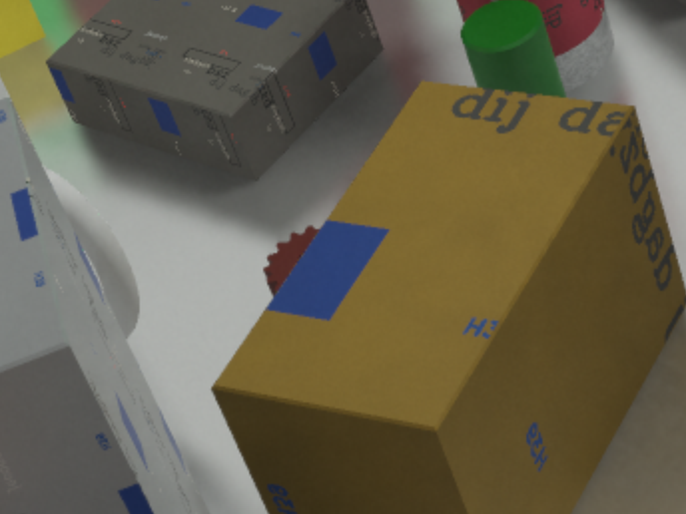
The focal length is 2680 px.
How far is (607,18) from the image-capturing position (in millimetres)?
881

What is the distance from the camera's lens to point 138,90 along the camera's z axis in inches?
35.25

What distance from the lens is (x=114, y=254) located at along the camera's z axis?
776 mm

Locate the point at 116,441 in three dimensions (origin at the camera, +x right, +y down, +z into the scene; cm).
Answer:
(-4.9, 4.0, 58.8)

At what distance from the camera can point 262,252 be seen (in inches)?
33.88

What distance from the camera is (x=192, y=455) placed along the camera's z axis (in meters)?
0.800

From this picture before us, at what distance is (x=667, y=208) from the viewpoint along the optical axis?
2.691 ft

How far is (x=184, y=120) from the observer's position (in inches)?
35.02

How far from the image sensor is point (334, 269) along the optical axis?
72.2 cm

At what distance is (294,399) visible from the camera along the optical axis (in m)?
0.689
